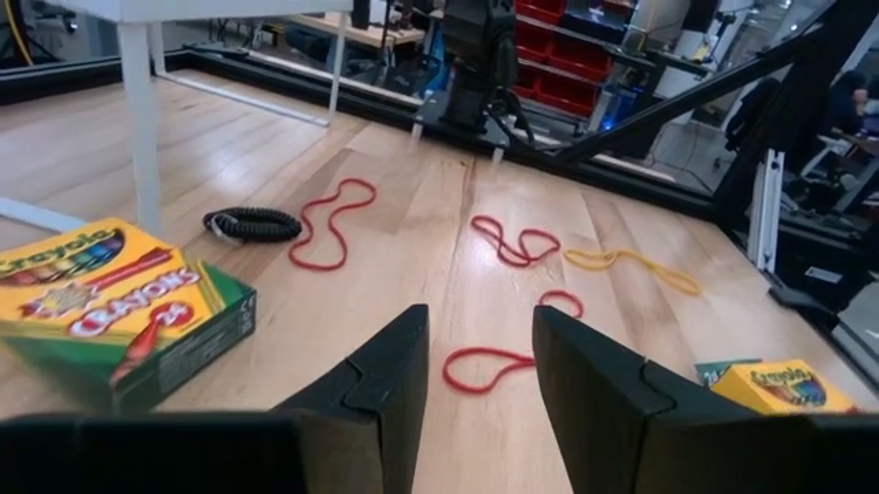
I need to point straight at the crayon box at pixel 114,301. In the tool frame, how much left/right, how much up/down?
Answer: 149 mm to the left / 28 mm down
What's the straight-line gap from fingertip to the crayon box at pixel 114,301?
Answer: about 168 mm
